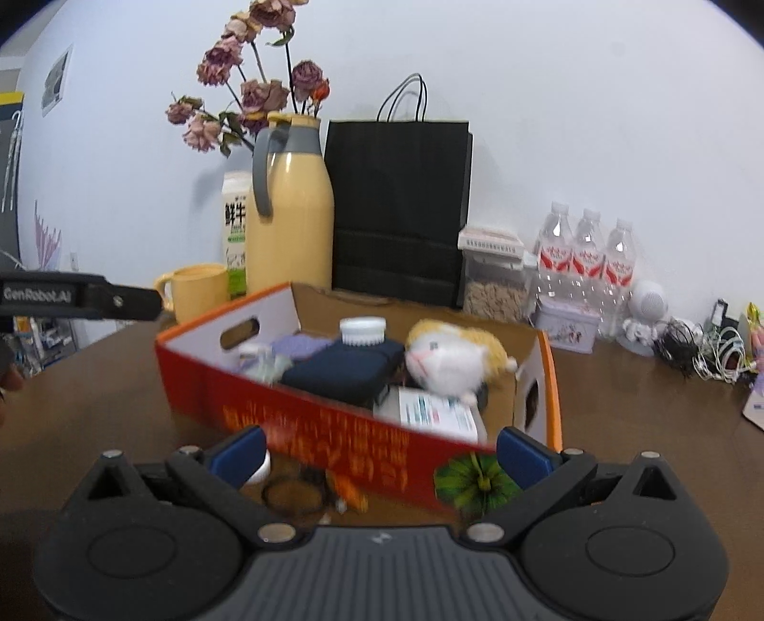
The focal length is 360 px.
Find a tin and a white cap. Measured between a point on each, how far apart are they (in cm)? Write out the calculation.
Tin: at (568, 325), depth: about 49.9 cm
White cap: at (363, 331), depth: about 30.8 cm
Difference across the image: about 30.8 cm
Depth difference = 49.9 - 30.8 = 19.1 cm
Total distance = sqrt(difference across the image^2 + depth difference^2) = sqrt(30.8^2 + 19.1^2) = 36.2 cm
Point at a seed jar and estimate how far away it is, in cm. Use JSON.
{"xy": [492, 277], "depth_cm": 52.7}
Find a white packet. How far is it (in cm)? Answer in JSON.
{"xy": [435, 411], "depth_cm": 25.9}
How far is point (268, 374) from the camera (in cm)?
25.0
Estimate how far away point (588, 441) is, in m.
0.301
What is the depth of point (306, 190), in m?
0.460
